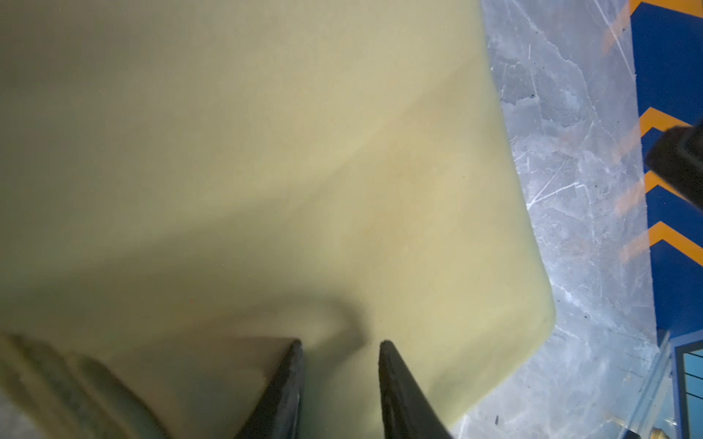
Question: Is distance camera to the surface at 508,399 smaller than 360 mm? Answer in JSON.
Answer: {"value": true}

Question: is the surface at 469,225 closer than 70 mm to the camera
Answer in JSON.
Answer: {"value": false}

Question: What depth does the camera see the surface at 285,233 at in mm? Answer in JSON.
Answer: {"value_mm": 87}

Question: Please estimate how far the surface at 469,225 lies from the surface at 508,399. (Unit: mm) Answer in JSON.
Answer: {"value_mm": 146}

Question: In this image, is the surface at 196,251 over 200 mm away from the camera? Answer in JSON.
Answer: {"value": false}

